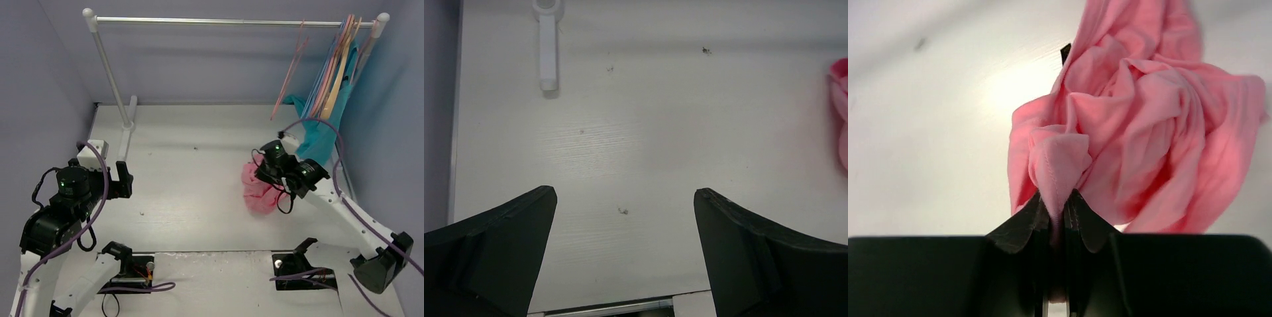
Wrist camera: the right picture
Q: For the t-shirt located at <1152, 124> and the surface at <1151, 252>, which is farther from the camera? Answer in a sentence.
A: Between the t-shirt located at <1152, 124> and the surface at <1151, 252>, the more distant from the lens is the t-shirt located at <1152, 124>.
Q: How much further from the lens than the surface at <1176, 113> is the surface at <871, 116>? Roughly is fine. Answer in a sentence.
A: From the viewpoint, the surface at <871, 116> is farther than the surface at <1176, 113> by approximately 9in.
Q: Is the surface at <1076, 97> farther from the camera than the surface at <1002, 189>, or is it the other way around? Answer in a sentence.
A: Between the surface at <1076, 97> and the surface at <1002, 189>, the object deeper in the scene is the surface at <1002, 189>.
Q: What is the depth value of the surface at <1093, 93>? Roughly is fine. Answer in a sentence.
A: From where the picture was taken, the surface at <1093, 93> is about 10in away.
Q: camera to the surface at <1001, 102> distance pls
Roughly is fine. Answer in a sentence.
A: From the viewpoint of this photo, the surface at <1001, 102> is 14in away.
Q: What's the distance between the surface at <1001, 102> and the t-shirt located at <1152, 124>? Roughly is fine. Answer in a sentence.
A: The direct distance between the surface at <1001, 102> and the t-shirt located at <1152, 124> works out to 9in.
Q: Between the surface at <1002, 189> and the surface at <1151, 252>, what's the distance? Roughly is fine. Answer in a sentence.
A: Between the surface at <1002, 189> and the surface at <1151, 252>, the distance is 14in.
